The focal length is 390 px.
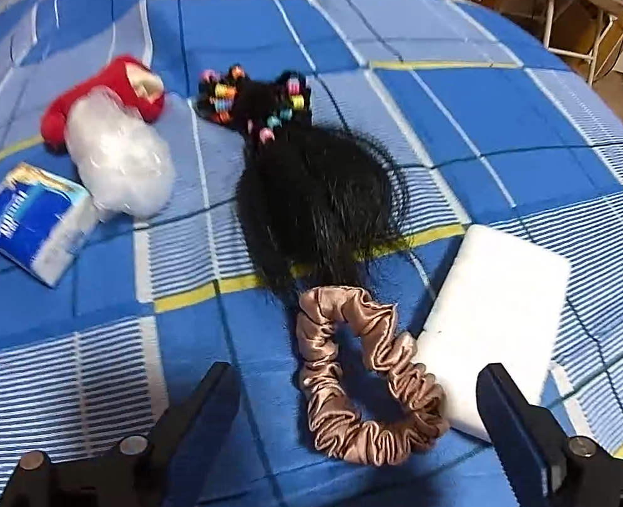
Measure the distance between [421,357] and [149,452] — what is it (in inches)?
4.20

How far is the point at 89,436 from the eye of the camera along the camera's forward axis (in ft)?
0.445

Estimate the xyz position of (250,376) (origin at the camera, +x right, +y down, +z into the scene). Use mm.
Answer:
(-27, 51, 155)

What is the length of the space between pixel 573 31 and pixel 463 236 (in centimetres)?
179.6

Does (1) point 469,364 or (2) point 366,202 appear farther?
(2) point 366,202

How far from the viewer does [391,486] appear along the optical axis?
130mm

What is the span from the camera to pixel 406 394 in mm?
122

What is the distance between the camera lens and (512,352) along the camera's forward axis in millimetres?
138

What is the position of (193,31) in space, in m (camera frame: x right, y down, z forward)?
(-0.106, -0.188, 0.279)

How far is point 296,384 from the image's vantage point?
154mm

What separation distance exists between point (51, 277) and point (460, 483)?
0.219 metres

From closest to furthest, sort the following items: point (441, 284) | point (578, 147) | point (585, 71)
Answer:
1. point (441, 284)
2. point (578, 147)
3. point (585, 71)

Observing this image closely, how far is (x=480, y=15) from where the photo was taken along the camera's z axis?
1.208 feet

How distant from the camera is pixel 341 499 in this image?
0.127m

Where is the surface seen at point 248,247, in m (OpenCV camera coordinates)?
(-0.031, -0.003, 0.187)

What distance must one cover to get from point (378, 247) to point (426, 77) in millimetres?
172

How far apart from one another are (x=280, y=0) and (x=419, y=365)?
0.364 meters

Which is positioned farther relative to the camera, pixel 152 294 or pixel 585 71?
pixel 585 71

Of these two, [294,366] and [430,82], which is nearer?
[294,366]

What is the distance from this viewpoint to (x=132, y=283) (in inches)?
6.94

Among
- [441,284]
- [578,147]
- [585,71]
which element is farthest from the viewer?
[585,71]

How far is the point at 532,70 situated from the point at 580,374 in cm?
30.5

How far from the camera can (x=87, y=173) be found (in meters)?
0.172
